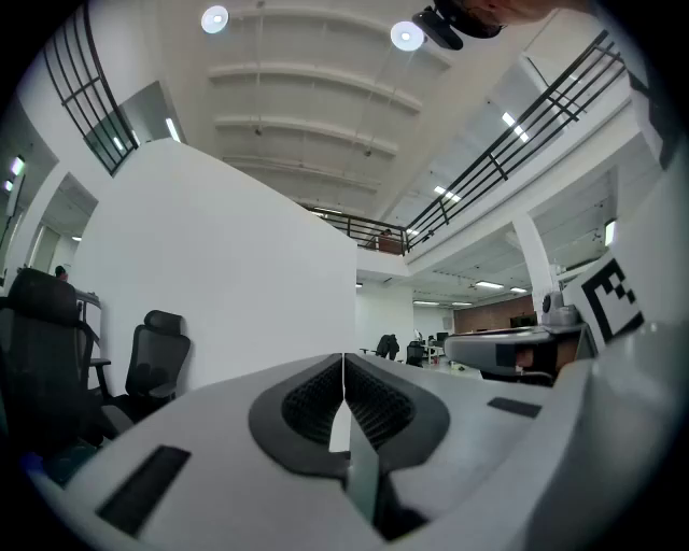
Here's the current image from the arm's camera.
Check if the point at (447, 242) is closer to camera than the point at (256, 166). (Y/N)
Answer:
Y
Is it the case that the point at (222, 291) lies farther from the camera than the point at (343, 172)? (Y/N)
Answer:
N
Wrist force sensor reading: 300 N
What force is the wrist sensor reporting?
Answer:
300 N
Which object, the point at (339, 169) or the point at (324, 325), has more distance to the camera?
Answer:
The point at (339, 169), by depth.
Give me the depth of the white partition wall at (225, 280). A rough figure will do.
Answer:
It's 1.1 metres away.
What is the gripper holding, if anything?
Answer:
The gripper isn't visibly holding anything.
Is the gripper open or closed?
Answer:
The gripper looks closed, with its finger tips together.
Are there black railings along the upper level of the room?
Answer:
Yes, black railings run along the upper level.
